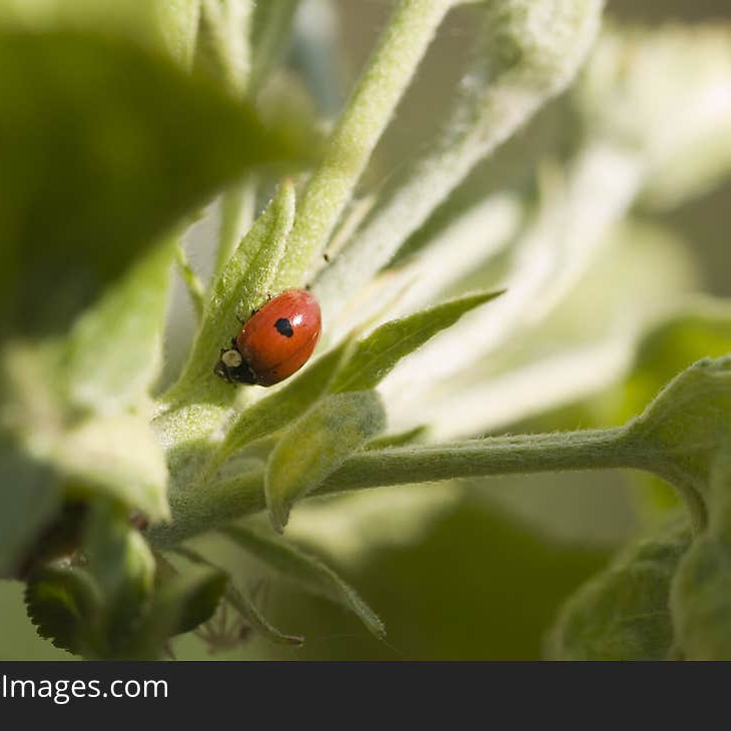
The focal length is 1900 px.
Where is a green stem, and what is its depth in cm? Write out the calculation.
Position in the image: (429, 471)
Opposite edges: (148, 535), (653, 455)
Apparent span = √((653 - 148)² + (535 - 455)²) = 511 px
True span ≈ 1.9 cm
Depth = focal length × true span / apparent span = 1900 × 1.9 / 511 = 7.1 cm
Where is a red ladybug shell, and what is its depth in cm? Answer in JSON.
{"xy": [280, 336], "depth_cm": 7.4}
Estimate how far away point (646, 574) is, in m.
0.077
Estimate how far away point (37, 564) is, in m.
0.066
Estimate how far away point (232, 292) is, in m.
0.070
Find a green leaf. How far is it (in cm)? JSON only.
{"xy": [240, 288], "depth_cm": 7.0}
